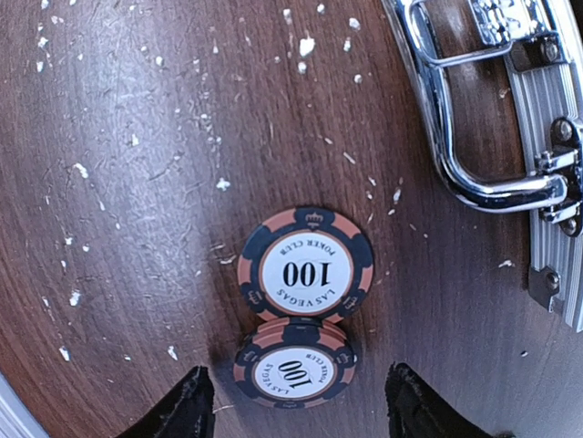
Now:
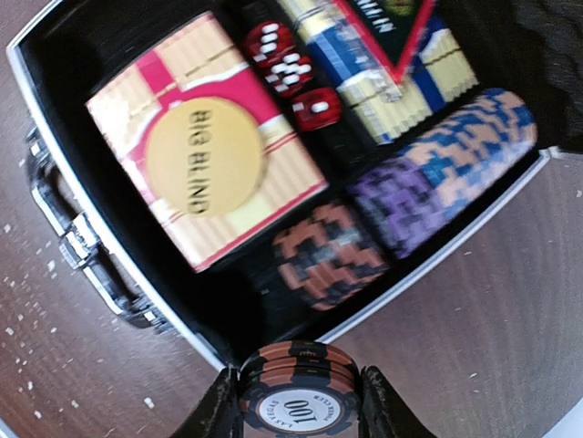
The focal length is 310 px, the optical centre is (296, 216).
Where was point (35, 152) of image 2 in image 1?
out of view
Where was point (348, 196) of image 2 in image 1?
out of view
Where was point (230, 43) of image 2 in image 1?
out of view
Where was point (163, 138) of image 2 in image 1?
out of view
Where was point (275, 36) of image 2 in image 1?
out of view
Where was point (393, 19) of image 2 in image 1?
out of view
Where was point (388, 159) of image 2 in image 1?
out of view
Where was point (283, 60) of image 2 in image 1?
out of view
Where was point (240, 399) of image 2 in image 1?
on the gripper
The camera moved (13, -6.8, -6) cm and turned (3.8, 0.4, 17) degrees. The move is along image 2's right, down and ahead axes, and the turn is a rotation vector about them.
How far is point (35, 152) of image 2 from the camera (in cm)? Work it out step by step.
Match in image 1: out of view, so can't triangulate
Depth ~ 10.4 cm
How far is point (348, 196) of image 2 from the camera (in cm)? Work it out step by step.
Match in image 1: out of view, so can't triangulate
Depth ~ 12.5 cm
